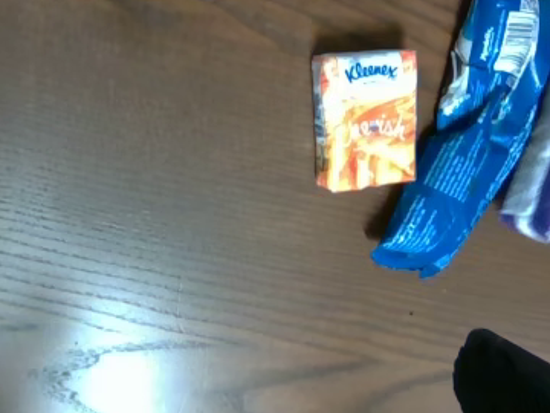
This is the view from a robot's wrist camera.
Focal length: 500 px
- Teleop here, how wide is the orange pack so I can set the jaws? Report lengths in inches. Digits only.
= 2.2
- Looking at this photo, what's the depth of the blue wrapper @ (504, 46)? Report lengths in inches. Digits only.
= 10.6
